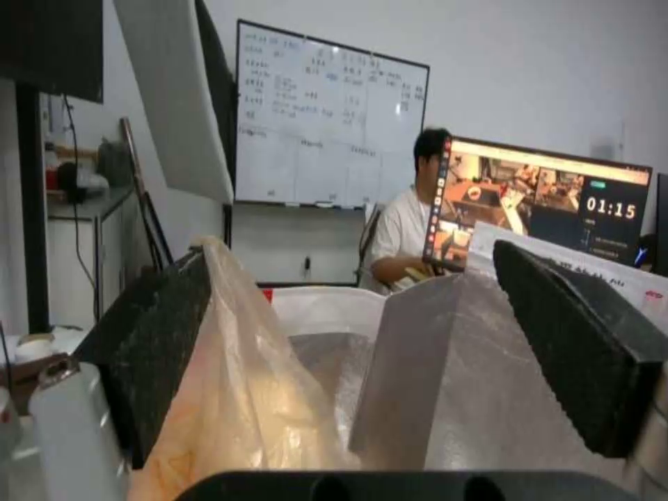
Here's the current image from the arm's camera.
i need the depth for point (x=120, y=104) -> 2.42 m
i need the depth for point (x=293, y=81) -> 2.57 m
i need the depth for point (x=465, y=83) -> 3.14 m
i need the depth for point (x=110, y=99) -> 2.38 m
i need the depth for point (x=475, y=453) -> 0.33 m
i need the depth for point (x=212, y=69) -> 1.42 m
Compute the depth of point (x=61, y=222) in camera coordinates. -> 1.44 m
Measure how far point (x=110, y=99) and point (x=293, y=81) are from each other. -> 1.30 m
